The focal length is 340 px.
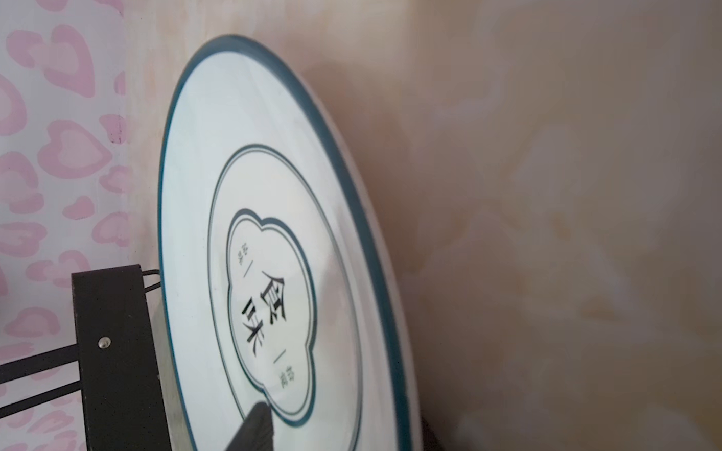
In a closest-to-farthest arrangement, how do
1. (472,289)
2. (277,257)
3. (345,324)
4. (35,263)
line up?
(472,289) < (345,324) < (277,257) < (35,263)

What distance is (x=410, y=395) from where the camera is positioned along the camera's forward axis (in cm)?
7.2

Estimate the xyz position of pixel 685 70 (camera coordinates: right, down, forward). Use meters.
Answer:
(0.042, -0.019, 0.048)

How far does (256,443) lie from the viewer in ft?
0.252

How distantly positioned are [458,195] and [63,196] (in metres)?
0.545

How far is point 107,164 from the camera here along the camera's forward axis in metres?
0.437

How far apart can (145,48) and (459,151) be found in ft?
0.937

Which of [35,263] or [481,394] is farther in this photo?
[35,263]

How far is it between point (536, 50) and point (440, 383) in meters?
0.066

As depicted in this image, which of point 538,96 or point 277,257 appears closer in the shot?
point 538,96

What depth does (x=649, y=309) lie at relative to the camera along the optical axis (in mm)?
52

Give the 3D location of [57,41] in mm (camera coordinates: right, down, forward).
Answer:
(-335, -190, 352)

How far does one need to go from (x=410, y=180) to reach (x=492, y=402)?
0.153ft

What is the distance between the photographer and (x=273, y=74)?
0.097 m

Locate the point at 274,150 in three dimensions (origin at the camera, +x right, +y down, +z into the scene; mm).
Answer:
(-31, -25, 120)

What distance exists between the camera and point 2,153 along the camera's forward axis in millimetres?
365

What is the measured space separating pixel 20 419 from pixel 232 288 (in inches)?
27.26

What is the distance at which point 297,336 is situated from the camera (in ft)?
0.429

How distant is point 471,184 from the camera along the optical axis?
2.77 inches

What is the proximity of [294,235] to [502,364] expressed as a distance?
0.077 metres

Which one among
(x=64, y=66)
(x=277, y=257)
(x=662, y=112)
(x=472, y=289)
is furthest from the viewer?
(x=64, y=66)

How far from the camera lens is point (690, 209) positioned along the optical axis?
4.9 cm

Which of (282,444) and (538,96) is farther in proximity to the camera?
(282,444)
